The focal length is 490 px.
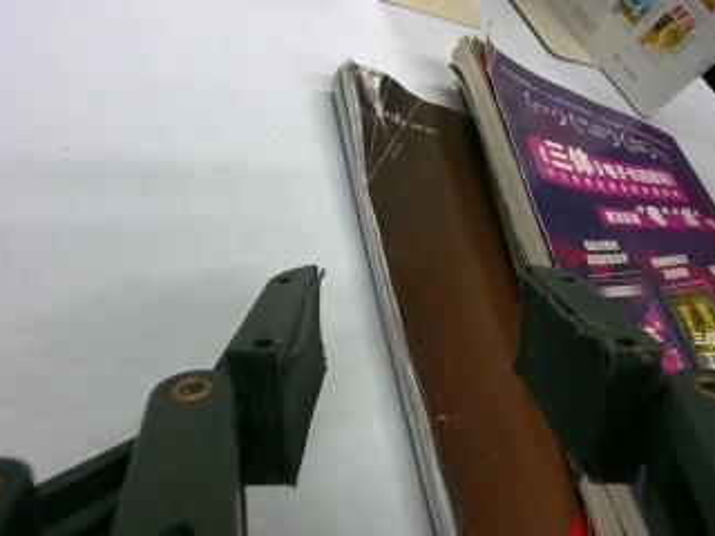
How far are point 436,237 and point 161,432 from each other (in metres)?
0.134

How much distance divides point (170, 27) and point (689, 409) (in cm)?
19.7

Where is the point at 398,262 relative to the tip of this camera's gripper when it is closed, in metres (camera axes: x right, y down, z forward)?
(-0.001, -0.009, 0.050)

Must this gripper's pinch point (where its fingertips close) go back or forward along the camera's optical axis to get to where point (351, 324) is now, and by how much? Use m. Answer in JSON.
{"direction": "forward", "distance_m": 0.036}

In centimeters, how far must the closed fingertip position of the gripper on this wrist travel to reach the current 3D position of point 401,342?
3.7

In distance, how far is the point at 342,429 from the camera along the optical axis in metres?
0.131

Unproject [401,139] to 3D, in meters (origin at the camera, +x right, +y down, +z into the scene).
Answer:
(0.018, -0.052, 0.197)

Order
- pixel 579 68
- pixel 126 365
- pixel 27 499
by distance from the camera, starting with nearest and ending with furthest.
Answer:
pixel 27 499 < pixel 126 365 < pixel 579 68

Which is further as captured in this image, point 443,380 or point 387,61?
point 387,61

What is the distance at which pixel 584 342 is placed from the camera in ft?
0.248

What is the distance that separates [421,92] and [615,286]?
0.126m

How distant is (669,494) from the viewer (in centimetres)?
6.2

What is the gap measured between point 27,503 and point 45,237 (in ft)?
0.291

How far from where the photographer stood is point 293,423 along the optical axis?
0.076 meters

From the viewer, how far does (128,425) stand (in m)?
0.110

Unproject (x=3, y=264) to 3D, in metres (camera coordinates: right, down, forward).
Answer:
(-0.082, -0.001, 0.117)

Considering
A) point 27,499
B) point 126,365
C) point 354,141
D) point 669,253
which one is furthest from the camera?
point 669,253

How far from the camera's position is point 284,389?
0.072m

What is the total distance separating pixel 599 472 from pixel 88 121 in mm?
157

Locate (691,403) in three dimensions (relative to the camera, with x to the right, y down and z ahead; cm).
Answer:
(4.3, 1.7, 6.0)

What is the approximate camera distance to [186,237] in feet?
0.461

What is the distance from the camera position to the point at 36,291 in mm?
117

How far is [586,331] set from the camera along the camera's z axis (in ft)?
0.247

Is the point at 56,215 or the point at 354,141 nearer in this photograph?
the point at 56,215

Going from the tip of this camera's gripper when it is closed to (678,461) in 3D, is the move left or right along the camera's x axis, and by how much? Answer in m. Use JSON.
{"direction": "right", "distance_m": 0.026}

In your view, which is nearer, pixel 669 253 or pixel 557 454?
pixel 557 454
